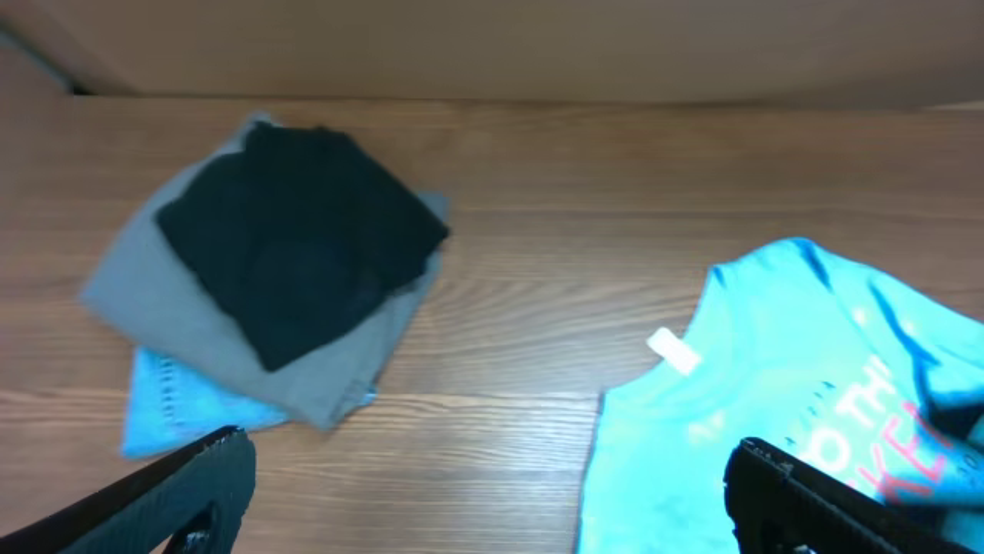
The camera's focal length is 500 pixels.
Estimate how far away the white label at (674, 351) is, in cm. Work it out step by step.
Real size ≈ 5.2 cm
Edges: (654, 334), (694, 368)
Size in the image = √((694 - 654)² + (368 - 334)²) = 52 px
Depth = focal length × real size / size in the image = 500 × 5.2 / 52 = 50.0 cm
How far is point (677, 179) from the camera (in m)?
0.605
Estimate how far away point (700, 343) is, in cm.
52.1
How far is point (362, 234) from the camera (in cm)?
43.8
